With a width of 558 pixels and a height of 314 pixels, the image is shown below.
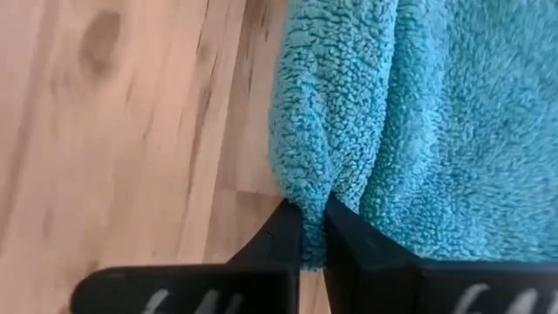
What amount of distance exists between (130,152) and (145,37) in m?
0.043

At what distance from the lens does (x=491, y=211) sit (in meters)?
0.100

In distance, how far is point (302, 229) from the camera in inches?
3.37

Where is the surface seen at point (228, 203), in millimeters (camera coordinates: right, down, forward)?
(-19, 16, 99)

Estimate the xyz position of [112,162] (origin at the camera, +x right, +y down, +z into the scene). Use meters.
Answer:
(-0.063, 0.002, 0.104)

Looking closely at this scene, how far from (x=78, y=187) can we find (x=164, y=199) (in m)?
0.034

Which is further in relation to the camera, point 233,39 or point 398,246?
point 233,39

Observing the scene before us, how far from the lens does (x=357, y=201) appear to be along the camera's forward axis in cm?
9.8

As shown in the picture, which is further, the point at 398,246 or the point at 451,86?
the point at 451,86

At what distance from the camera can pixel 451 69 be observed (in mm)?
100

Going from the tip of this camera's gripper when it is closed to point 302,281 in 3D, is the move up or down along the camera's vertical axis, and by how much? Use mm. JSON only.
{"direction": "down", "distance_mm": 23}

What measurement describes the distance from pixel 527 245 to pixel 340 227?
0.243 feet

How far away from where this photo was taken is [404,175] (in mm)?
99

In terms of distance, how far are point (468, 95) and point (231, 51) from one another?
86 millimetres

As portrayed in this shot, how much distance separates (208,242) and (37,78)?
0.092 metres

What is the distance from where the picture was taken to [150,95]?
0.340 feet

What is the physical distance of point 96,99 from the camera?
105mm

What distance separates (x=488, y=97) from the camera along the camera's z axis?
3.90 inches

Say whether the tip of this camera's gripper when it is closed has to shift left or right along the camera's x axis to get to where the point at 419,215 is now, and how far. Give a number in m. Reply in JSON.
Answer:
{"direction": "right", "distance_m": 0.038}

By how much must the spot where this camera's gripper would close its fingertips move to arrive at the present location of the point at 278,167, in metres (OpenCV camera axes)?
(-0.012, -0.015, -0.015)

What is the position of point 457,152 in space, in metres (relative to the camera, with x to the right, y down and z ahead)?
(0.063, -0.002, 0.101)

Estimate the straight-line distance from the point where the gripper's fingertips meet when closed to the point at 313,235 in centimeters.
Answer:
2.1

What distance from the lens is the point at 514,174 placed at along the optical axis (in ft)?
0.323

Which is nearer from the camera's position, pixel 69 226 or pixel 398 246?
pixel 398 246
